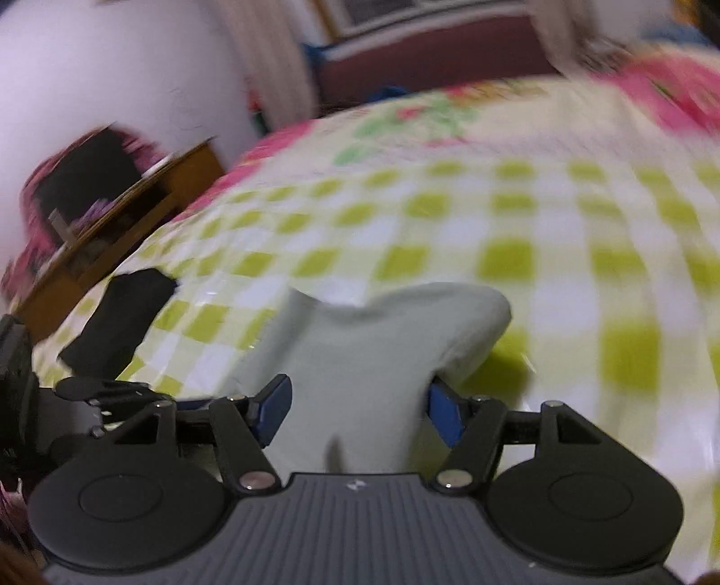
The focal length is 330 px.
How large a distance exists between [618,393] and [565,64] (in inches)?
79.27

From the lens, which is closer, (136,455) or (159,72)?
(136,455)

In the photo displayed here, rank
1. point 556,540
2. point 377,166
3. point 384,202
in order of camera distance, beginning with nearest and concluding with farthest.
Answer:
point 556,540
point 384,202
point 377,166

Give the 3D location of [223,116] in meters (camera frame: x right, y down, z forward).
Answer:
(-0.976, -1.376, 2.070)

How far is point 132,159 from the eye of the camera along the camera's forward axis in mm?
1445

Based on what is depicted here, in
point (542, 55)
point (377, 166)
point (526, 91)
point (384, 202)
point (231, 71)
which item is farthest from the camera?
point (231, 71)

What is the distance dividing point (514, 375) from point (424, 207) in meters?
0.267

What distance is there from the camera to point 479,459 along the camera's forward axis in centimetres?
6.3

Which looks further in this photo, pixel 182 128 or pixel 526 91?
pixel 182 128

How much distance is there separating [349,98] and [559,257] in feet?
7.144

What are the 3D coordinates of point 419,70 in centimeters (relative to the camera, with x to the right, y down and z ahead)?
(38.9, -142.1, 166.8)

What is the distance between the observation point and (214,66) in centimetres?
188.5

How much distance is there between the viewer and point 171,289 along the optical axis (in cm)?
50.6

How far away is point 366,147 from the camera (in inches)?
27.58

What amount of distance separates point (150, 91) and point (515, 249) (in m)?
2.316

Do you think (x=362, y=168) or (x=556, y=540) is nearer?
(x=556, y=540)

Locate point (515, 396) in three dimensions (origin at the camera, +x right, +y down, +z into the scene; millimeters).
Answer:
(104, 61, 195)

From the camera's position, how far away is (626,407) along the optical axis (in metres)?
0.149

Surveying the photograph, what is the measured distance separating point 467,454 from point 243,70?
292.3cm

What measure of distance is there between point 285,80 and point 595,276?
2.464 meters

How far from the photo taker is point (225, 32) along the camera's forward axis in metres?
1.863

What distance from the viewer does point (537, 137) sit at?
1.549ft

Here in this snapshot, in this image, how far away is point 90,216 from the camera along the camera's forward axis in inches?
47.60
